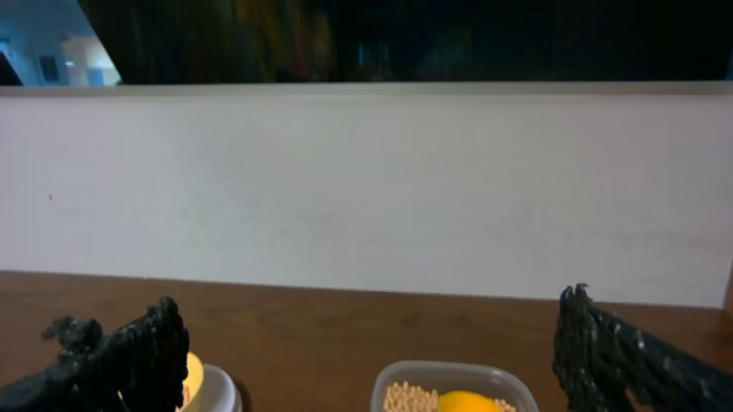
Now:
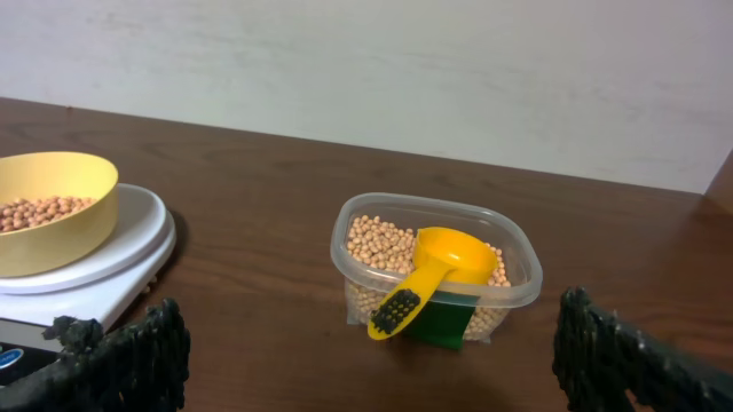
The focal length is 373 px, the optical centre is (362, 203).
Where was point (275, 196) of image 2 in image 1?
[319, 355]
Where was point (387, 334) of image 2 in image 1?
out of view
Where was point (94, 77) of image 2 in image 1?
[169, 255]
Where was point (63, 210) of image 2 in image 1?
hidden
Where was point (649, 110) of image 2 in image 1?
[640, 238]
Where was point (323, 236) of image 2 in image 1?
[363, 395]
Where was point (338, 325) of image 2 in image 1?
out of view
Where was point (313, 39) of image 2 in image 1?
[341, 212]
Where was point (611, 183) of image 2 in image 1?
[624, 305]
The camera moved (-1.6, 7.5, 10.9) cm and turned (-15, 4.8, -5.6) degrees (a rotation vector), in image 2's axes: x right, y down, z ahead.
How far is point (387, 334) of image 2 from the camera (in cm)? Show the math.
In image 1: out of view, so can't triangulate
Estimated depth ≈ 20.0 cm
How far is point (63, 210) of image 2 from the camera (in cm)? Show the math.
In image 1: hidden, so can't triangulate
Estimated depth ≈ 31.3 cm
